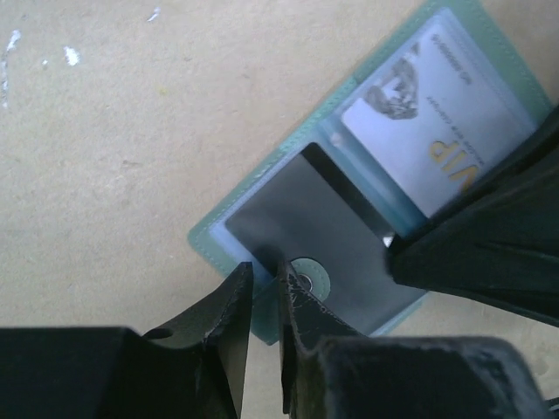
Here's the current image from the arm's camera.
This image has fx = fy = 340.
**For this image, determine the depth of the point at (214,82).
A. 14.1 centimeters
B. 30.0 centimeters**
A

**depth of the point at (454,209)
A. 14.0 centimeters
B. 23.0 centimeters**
A

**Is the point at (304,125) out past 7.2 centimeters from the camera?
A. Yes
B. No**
A

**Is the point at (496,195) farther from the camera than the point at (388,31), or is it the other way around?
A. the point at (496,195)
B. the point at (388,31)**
B

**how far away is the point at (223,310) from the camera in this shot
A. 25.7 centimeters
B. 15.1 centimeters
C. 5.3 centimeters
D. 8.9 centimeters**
D

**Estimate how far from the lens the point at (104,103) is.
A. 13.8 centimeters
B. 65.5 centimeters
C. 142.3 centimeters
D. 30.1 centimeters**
A

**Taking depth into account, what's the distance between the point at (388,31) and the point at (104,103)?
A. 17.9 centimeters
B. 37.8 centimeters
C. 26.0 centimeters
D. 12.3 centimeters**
D

